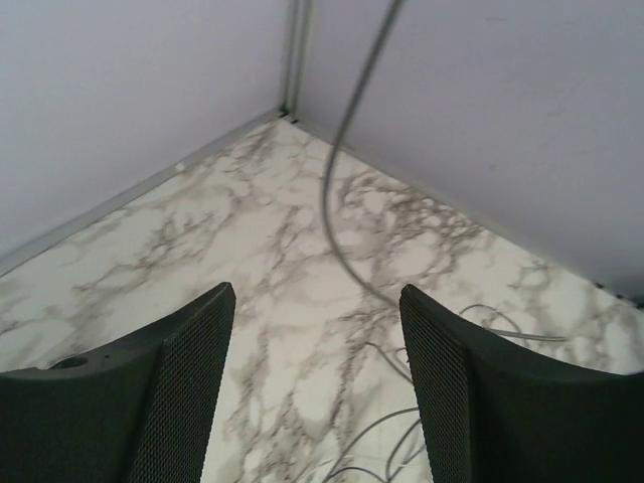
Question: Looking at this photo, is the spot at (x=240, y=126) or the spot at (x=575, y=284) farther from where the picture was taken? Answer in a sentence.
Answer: The spot at (x=240, y=126) is more distant.

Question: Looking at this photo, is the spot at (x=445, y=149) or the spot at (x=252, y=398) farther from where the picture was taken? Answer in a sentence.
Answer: The spot at (x=445, y=149) is more distant.

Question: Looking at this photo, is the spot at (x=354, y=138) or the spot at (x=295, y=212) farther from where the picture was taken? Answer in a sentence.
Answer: The spot at (x=354, y=138) is more distant.

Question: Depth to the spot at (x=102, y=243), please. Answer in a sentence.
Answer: It's roughly 49.6 cm from the lens.

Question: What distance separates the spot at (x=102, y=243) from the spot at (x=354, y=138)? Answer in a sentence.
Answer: I'd say 49.8 cm.

